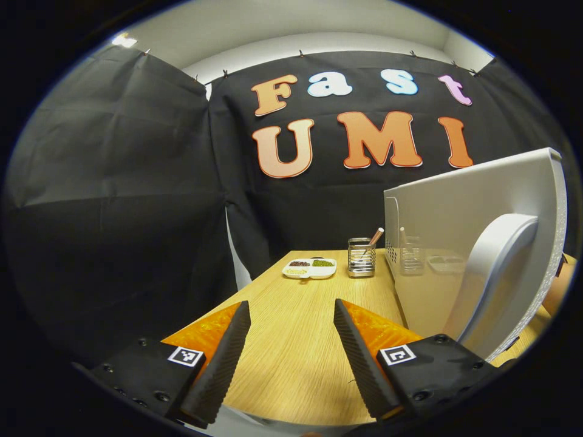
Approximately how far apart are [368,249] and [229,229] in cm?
75.5

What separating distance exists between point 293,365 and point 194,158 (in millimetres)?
967

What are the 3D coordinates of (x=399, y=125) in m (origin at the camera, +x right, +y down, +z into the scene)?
(0.506, -0.496, 0.711)

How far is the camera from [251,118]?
917 millimetres

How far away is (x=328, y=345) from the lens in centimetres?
22.9

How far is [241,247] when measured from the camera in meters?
1.05

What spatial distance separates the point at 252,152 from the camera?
0.95m

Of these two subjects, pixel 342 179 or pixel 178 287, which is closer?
pixel 178 287

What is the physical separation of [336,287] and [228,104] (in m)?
1.22

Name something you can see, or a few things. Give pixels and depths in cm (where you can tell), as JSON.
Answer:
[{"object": "wooden table", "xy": [294, 358], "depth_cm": 20.4}, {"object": "metal mesh cup", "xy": [361, 258]}, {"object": "microwave door", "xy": [477, 243]}]

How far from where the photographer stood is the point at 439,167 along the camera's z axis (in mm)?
680

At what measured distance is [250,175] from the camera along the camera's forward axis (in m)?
0.98

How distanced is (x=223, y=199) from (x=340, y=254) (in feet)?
2.21

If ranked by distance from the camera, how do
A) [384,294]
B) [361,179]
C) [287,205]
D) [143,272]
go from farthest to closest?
[287,205], [361,179], [143,272], [384,294]

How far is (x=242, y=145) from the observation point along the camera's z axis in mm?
979

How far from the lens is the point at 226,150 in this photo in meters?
0.98

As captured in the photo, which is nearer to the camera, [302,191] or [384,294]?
[384,294]

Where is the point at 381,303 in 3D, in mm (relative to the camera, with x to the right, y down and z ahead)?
(191, 202, 343)
